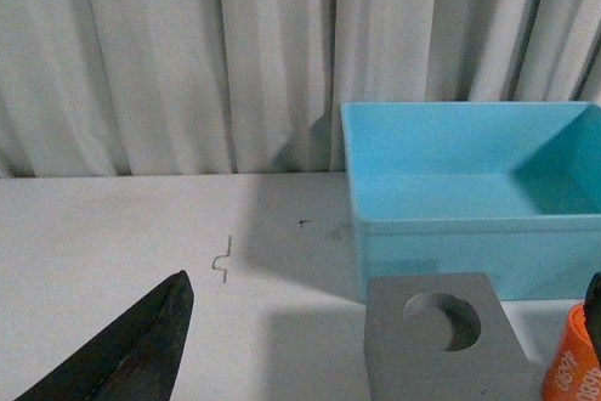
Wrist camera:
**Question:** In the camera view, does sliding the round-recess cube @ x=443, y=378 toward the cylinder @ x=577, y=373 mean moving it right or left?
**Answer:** Right

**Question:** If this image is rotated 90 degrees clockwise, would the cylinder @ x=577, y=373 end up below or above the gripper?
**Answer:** Below

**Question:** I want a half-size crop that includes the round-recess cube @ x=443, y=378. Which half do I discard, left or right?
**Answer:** Left

